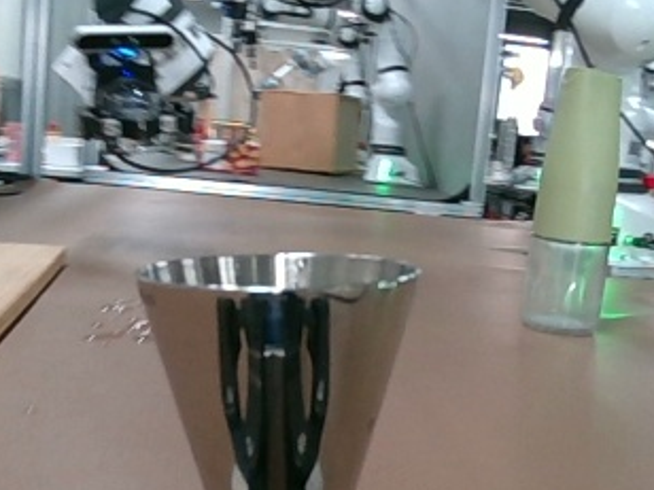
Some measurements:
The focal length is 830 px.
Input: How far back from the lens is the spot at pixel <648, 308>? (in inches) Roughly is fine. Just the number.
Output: 36
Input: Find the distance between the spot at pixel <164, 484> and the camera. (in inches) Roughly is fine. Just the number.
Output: 14
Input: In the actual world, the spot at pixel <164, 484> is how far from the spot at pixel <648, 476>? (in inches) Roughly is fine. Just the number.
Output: 9
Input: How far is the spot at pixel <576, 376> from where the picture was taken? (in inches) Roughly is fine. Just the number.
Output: 23
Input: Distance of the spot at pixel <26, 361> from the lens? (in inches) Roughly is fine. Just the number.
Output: 20
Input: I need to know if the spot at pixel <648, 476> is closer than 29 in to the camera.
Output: yes
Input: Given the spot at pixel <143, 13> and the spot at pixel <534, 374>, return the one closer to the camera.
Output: spot at pixel <534, 374>
